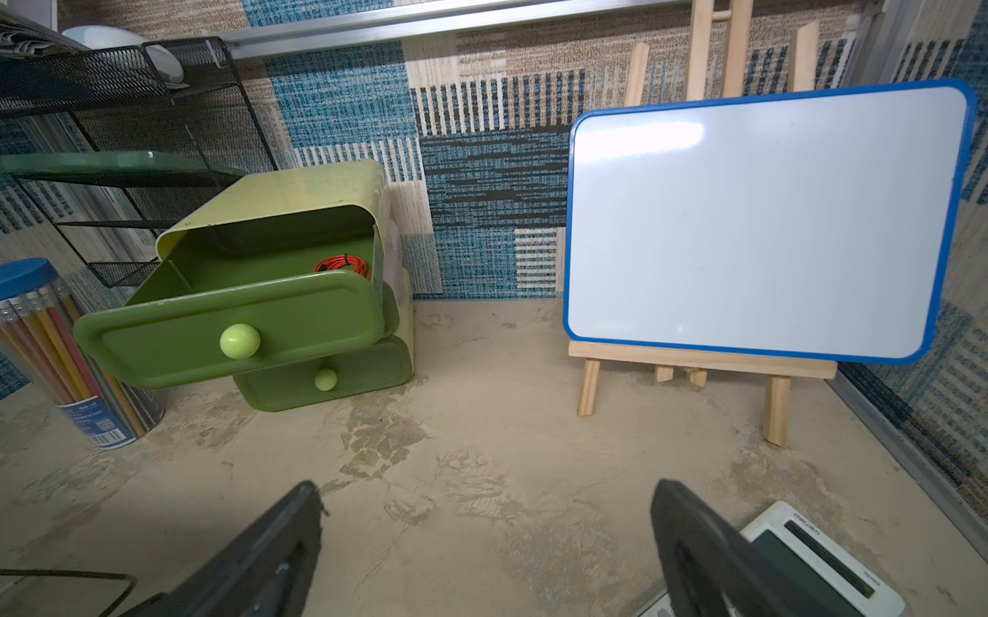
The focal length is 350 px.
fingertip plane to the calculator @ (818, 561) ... 8.6 centimeters
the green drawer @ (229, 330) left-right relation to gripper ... Left
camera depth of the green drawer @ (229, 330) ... 25.4 centimeters
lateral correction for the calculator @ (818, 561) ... Right 23.7 centimeters
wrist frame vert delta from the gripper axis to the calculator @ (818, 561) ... Down 17.8 centimeters
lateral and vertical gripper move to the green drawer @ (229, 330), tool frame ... Left 19.2 centimeters, down 4.1 centimeters
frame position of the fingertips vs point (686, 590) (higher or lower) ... Higher
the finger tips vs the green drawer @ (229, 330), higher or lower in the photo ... Lower
